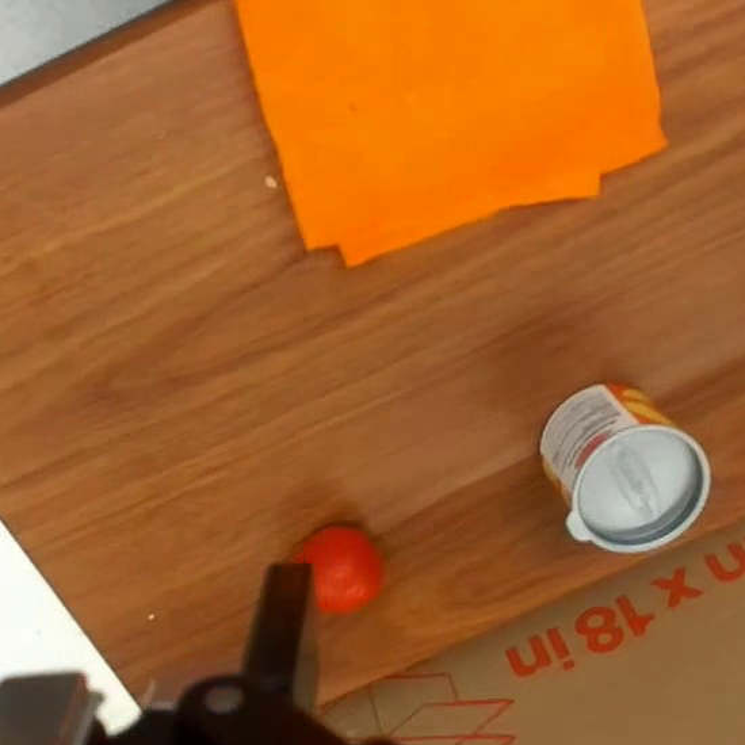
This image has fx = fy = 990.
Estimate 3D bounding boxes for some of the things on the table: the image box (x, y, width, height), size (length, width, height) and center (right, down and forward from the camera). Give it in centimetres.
- tin can: [540, 383, 171, 170], [6.9, 6.7, 5.9], [11.7, 4.3, 47.7] cm

